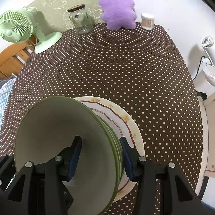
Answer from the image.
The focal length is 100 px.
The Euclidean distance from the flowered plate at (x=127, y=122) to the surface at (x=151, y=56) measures 0.225 m.
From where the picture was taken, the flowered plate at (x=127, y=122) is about 0.150 m away.
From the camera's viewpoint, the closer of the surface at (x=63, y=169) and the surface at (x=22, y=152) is the surface at (x=63, y=169).
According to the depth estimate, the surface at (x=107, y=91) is 0.227 m from the camera.
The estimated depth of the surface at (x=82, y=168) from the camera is 0.107 m.
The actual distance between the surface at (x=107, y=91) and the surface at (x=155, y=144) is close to 0.153 m.
